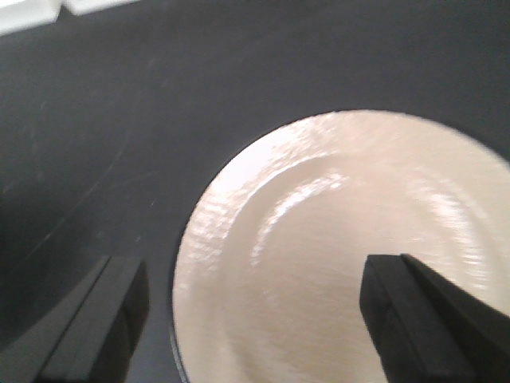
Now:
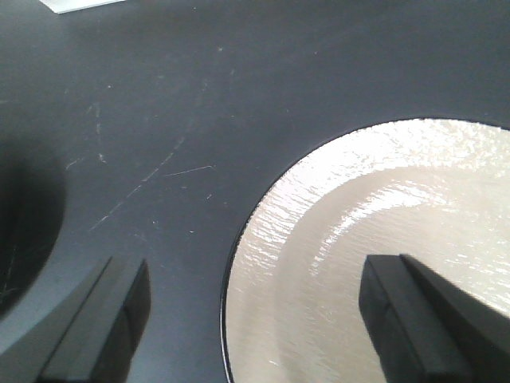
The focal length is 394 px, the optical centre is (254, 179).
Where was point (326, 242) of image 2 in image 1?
[263, 232]
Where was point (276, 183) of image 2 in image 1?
[213, 181]
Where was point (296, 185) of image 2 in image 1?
[231, 182]
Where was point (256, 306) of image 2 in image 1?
[202, 300]
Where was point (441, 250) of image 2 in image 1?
[361, 226]
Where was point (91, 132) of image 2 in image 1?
[26, 152]
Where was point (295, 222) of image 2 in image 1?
[233, 217]
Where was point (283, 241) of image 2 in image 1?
[223, 236]
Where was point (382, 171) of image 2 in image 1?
[306, 163]
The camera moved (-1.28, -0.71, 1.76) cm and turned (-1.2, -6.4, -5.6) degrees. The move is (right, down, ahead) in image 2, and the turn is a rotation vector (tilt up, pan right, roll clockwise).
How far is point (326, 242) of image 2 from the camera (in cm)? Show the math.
In image 1: (263, 232)
Lens distortion: small
Without the rotation = (263, 232) rotated by (1.2, 6.4, 5.6) degrees = (302, 227)
Shift in x = 302 - 326 = -24 px
Pixels from centre = 302 - 254 = 48 px
Depth = (focal length × move right - pixels from centre × move ahead) / shift = (394 × (-1.28) - 48 × 1.76) / (-24) = (-504.32 - 84.48) / (-24) = -588.8 / (-24) = 24.5 cm
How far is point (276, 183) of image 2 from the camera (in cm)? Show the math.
In image 1: (213, 181)
Lens distortion: small
Without the rotation = (213, 181) rotated by (1.2, 6.4, 5.6) degrees = (257, 171)
Shift in x = 257 - 276 = -19 px
Pixels from centre = 257 - 254 = 3 px
Depth = (focal length × move right - pixels from centre × move ahead) / shift = (394 × (-1.28) - 3 × 1.76) / (-19) = (-504.32 - 5.28) / (-19) = -509.6 / (-19) = 26.8 cm
